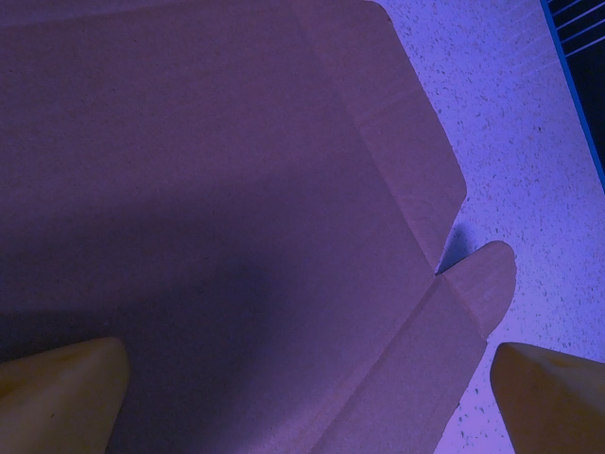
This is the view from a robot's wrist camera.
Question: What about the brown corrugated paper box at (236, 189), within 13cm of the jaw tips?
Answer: yes

